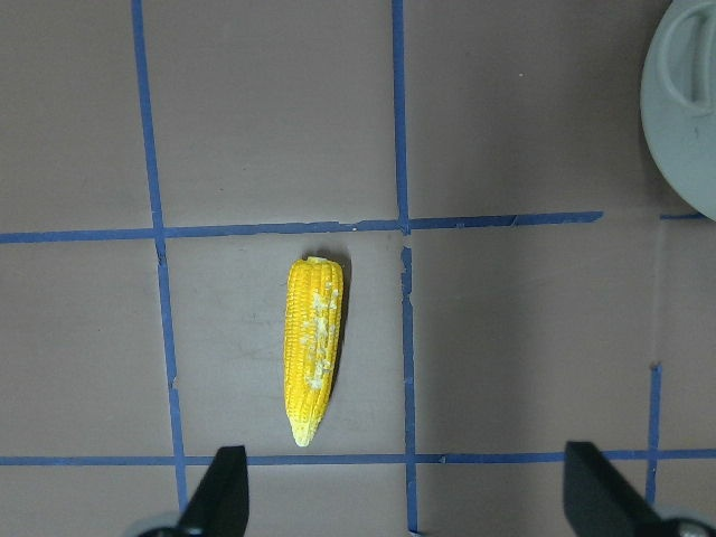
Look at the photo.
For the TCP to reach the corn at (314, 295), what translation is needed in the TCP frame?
Left 5.5 cm, then up 0.1 cm, then forward 29.9 cm.
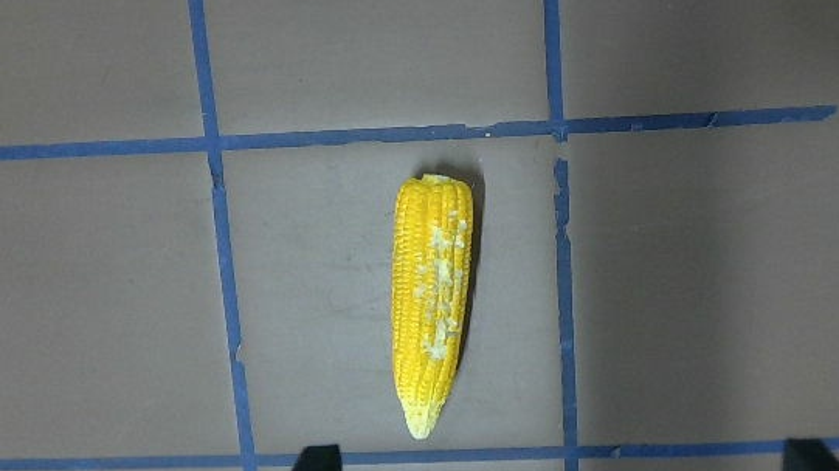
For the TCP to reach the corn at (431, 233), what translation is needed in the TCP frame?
Left 5.8 cm, then up 0.4 cm, then forward 29.3 cm.
